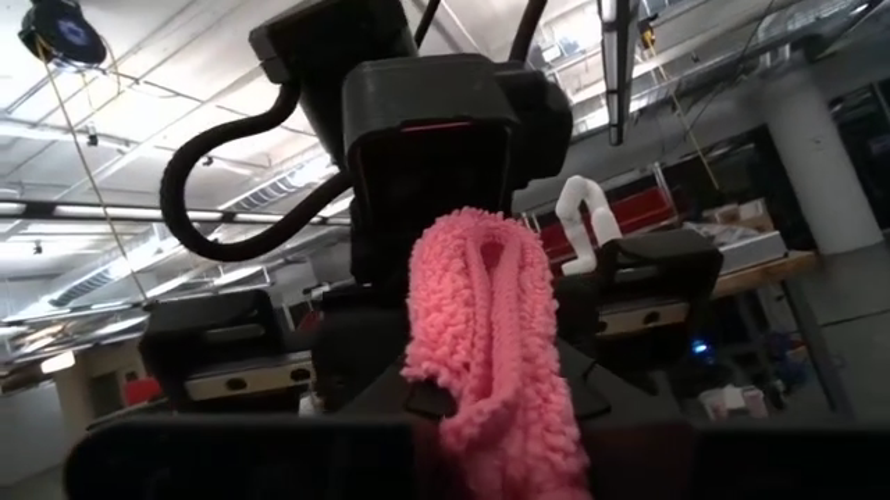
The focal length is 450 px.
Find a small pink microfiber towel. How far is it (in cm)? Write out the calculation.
Position in the image: (480, 293)
Endpoints: (405, 377), (554, 348)
Apparent size = √((554 - 405)² + (377 - 348)²) = 152 px
True size ≈ 2.6 cm
Distance from the camera = focal length · true size / apparent size = 450 · 2.6 / 152 = 7.7 cm
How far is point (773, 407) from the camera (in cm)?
211.3
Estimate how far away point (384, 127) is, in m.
0.116
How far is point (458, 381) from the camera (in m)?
0.068
